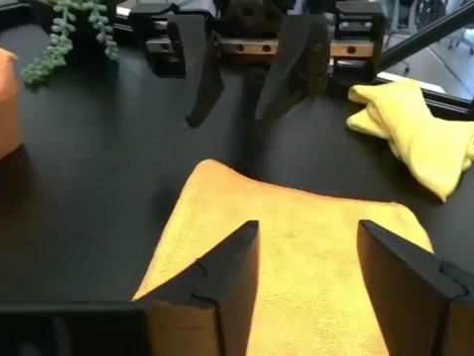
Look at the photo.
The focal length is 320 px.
State the lateral offset of the yellow towel at x=314, y=319 with respect to the gripper tips. Use centimeters. Round it.

1 cm right

Tell me the along-axis distance from the gripper's tips to the yellow towel at x=314, y=319.
A: 4 cm
B: 8 cm
C: 6 cm

C

If I want the jaws centered on the yellow towel at x=314, y=319 vertically in the wrist view, how far up or down do I go?
A: 9 cm up
B: 9 cm down

B

